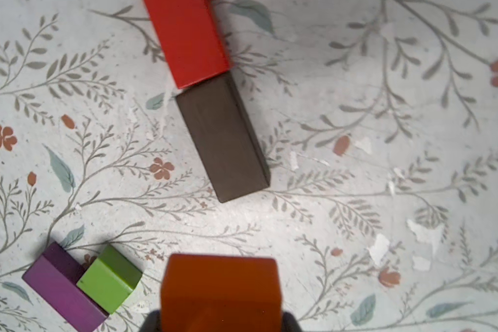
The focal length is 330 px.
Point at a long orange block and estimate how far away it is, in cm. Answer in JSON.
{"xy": [221, 295], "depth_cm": 7.5}
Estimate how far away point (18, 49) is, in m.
0.193
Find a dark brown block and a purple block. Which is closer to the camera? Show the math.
Dark brown block: at (211, 104), depth ≈ 16.6 cm
Purple block: at (53, 275), depth ≈ 21.8 cm
Depths: 16.6 < 21.8
Closer: dark brown block
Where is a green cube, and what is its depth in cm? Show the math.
Pixel: (109, 279)
Edges: (91, 264), (128, 295)
Size in the image = √((128 − 91)² + (295 − 264)²) = 48 px
True size ≈ 3.0 cm
Distance from the camera = focal length × true size ÷ size in the image = 330 × 3.0 ÷ 48 = 20.6 cm
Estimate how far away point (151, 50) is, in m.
0.179
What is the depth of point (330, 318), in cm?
20.7
